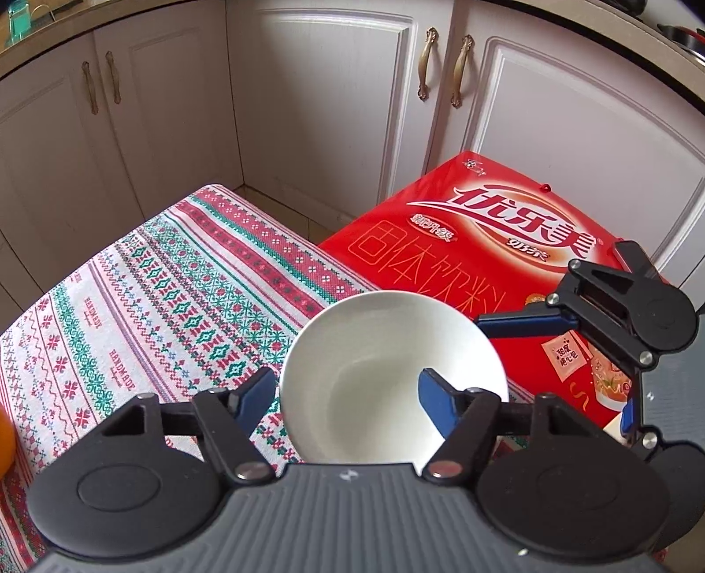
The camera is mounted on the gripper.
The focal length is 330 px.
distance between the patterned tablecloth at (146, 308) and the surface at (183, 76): 78.0 centimetres
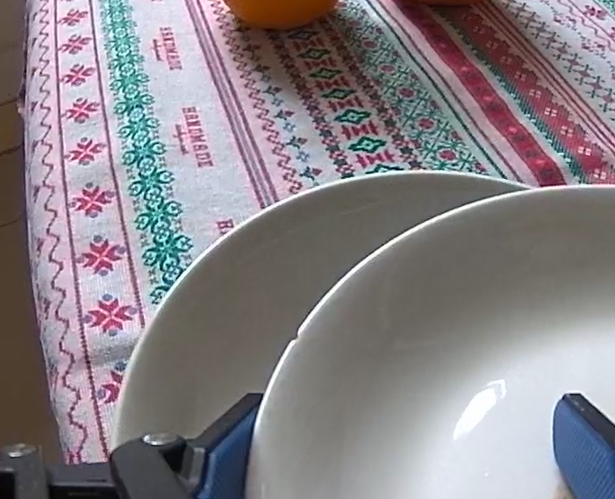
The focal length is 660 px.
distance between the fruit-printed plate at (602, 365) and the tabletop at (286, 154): 15.6 centimetres
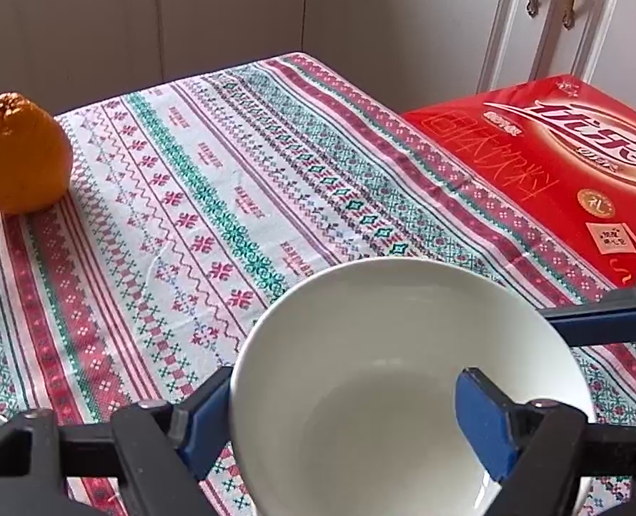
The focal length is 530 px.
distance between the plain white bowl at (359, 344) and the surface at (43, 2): 98.2 centimetres
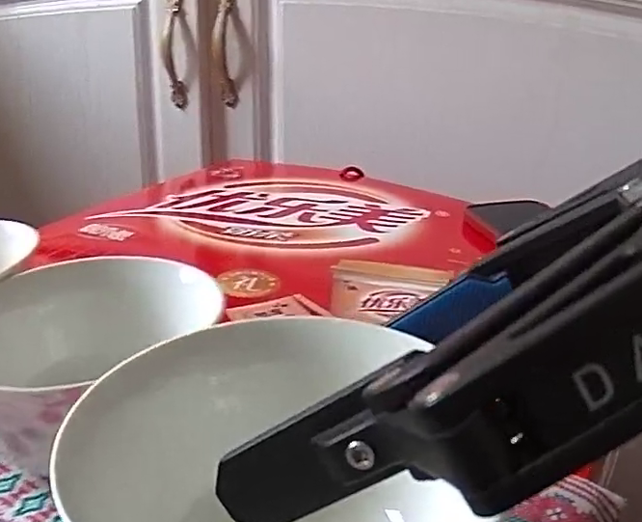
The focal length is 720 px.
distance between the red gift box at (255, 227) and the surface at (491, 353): 43.4 centimetres
